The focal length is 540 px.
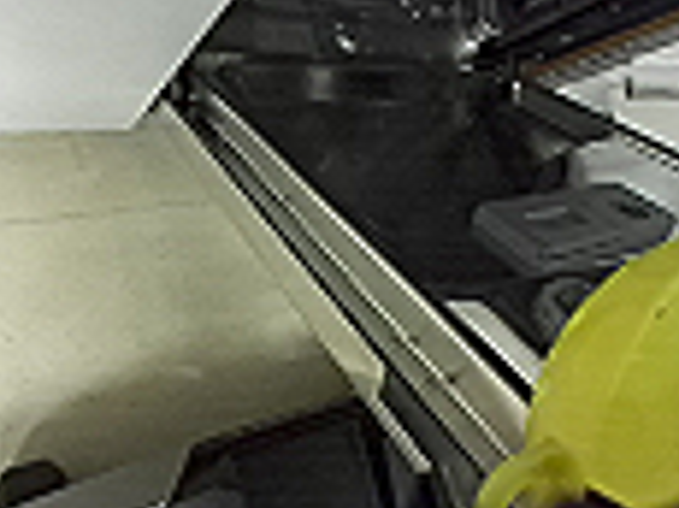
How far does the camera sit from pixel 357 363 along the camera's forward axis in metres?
0.35

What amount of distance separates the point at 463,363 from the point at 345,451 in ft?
1.55

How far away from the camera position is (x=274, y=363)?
3.024 feet

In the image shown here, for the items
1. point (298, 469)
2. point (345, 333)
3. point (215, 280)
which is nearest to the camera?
point (345, 333)

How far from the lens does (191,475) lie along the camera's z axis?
0.63 metres

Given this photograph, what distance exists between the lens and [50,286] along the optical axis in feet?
2.56

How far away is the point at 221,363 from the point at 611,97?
796mm

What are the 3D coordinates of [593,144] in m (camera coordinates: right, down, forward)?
(0.336, -0.145, 0.680)

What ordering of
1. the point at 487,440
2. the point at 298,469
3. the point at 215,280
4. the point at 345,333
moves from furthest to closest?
1. the point at 215,280
2. the point at 298,469
3. the point at 345,333
4. the point at 487,440

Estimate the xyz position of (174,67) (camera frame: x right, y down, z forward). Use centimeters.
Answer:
(-16.8, -19.1, 57.3)

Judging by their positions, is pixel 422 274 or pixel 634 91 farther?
pixel 634 91

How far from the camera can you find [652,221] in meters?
0.45

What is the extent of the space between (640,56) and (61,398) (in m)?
0.95

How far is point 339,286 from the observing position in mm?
380

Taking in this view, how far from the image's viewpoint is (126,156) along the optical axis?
33.04 inches

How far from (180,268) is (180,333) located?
0.10 meters

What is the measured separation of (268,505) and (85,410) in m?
0.31

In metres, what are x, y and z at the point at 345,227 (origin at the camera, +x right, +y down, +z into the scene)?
(0.005, -0.019, 0.384)

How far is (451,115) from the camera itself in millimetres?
748

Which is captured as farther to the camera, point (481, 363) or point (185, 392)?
point (185, 392)

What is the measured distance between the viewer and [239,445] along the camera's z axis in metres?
0.68

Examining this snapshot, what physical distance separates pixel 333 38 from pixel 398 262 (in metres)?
0.57

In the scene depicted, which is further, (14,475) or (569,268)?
(14,475)
